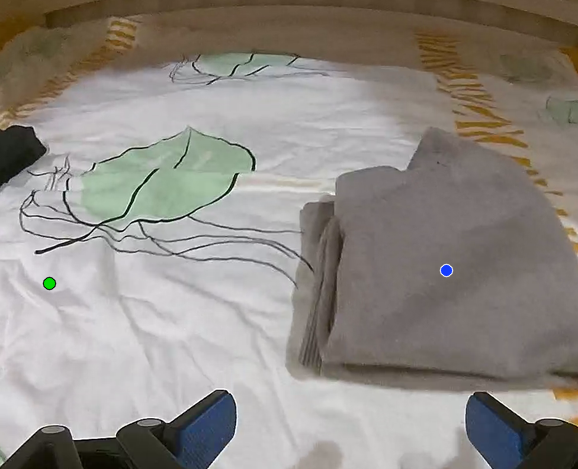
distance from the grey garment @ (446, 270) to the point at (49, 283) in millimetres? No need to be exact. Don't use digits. three hundred thirty millimetres
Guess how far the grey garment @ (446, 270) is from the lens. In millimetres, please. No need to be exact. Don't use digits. two hundred seventy-one millimetres
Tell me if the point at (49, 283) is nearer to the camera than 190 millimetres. no
